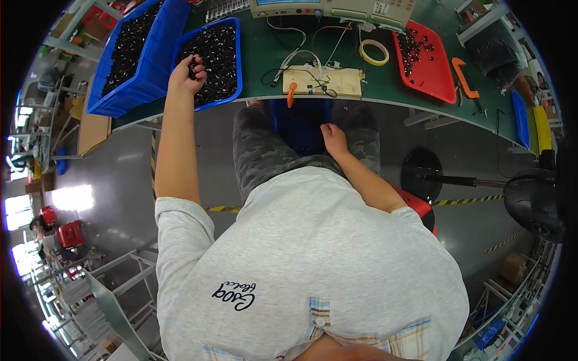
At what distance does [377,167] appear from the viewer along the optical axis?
601 mm

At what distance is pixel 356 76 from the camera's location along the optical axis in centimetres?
40.2

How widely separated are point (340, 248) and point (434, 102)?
0.598 meters

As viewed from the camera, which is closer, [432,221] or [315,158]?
[315,158]

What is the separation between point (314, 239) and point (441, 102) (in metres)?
0.638

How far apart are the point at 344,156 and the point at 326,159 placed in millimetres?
85

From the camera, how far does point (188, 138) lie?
32.2cm

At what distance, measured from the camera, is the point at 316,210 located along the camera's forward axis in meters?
0.350

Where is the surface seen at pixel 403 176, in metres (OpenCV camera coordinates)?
(0.876, -0.047, 1.207)

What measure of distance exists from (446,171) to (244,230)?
5.122 ft

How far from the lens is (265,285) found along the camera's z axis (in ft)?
0.689

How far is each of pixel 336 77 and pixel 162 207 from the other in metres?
0.491

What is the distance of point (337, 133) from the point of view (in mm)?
570

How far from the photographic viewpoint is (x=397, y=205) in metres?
0.372

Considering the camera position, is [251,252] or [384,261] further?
[251,252]

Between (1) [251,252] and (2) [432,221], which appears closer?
(1) [251,252]

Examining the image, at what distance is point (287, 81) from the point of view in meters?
0.419

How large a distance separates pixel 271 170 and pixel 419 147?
1204mm

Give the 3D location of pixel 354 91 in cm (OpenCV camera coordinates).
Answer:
(16.8, -22.9, 40.5)

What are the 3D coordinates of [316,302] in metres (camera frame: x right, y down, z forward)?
(0.034, 0.139, 0.181)

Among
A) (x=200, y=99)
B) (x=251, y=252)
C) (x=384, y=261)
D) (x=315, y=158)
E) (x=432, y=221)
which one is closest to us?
(x=384, y=261)

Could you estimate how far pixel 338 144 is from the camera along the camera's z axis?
0.548 meters

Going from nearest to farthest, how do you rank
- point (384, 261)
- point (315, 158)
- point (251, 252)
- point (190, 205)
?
point (384, 261), point (251, 252), point (190, 205), point (315, 158)
